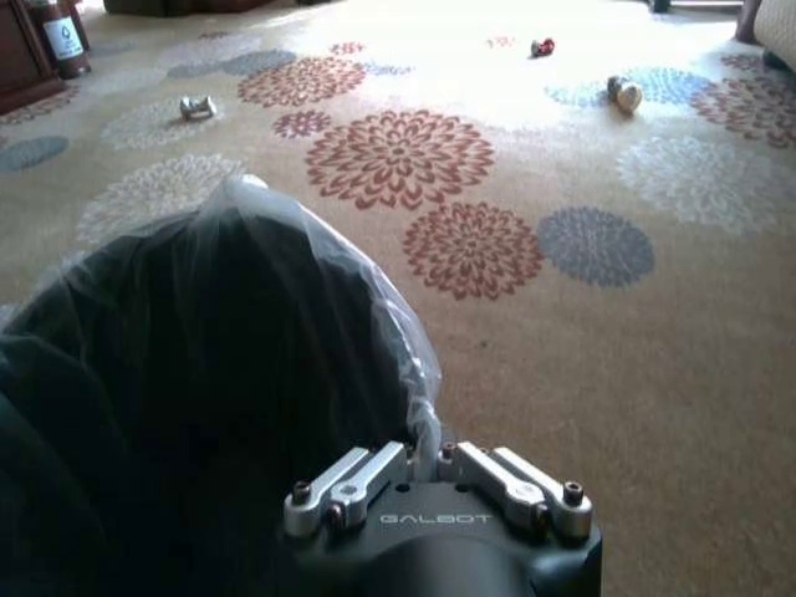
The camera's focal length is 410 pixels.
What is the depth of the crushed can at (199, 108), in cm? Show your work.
Actual size ≈ 12.9 cm
Opposite edges: (179, 108), (215, 108)
Size in pixels = 215 − 179 = 36 px
Depth = focal length × actual size / size in pixels = 410 × 12.9 / 36 = 146.9 cm
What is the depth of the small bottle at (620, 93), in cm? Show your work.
Actual size ≈ 12.3 cm
Opposite edges: (607, 87), (640, 103)
Size in pixels = √((640 − 607)² + (103 − 87)²) = 37 px
Depth = focal length × actual size / size in pixels = 410 × 12.3 / 37 = 136.3 cm
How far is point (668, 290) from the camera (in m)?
0.78
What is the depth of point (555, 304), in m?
0.76
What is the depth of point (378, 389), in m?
0.21
